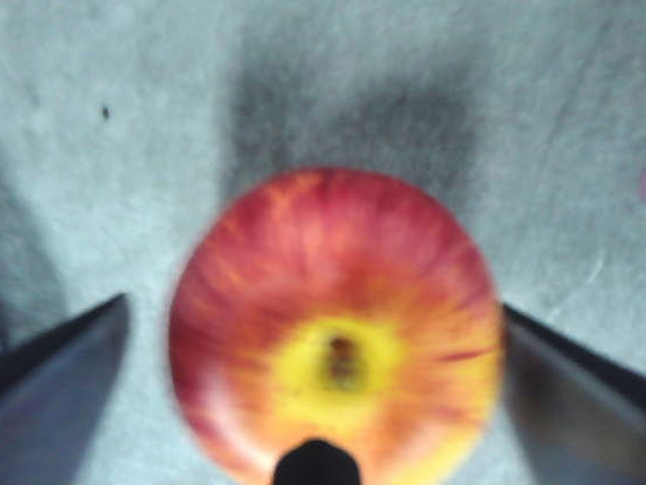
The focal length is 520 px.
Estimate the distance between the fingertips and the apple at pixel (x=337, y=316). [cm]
approx. 3.9 centimeters

